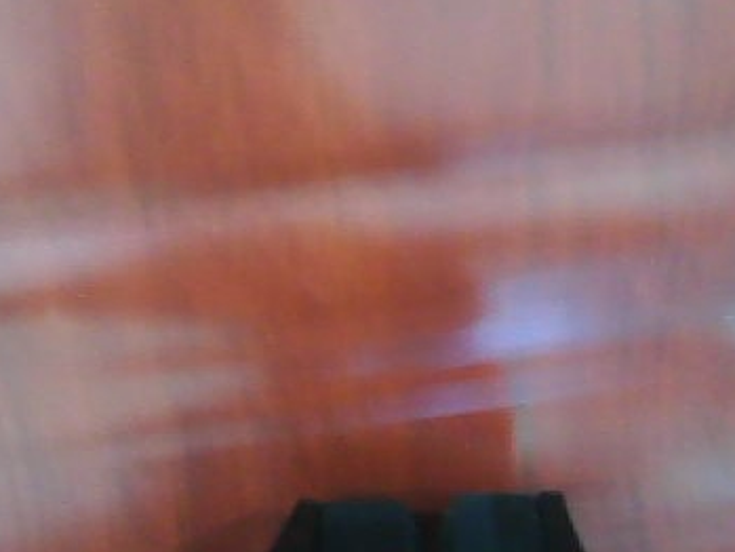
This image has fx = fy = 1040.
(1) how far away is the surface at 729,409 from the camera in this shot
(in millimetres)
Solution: 122 millimetres
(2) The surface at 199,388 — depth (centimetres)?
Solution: 11.7 centimetres
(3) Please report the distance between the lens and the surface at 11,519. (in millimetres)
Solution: 122 millimetres
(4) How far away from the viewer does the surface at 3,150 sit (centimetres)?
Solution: 10.5 centimetres
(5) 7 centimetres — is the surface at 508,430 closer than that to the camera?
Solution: no
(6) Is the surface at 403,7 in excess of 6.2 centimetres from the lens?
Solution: yes
